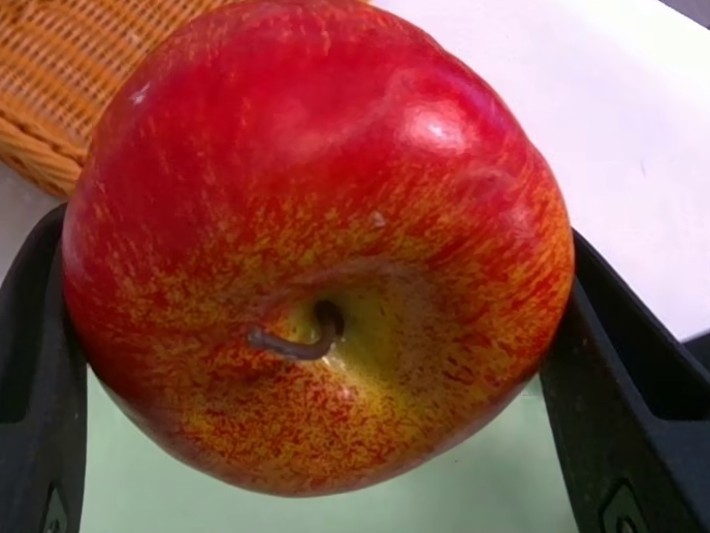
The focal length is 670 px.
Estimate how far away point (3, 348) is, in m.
0.090
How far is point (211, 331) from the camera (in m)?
0.088
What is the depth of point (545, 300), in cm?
9.2
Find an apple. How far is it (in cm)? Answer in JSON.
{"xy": [319, 241], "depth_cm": 7.9}
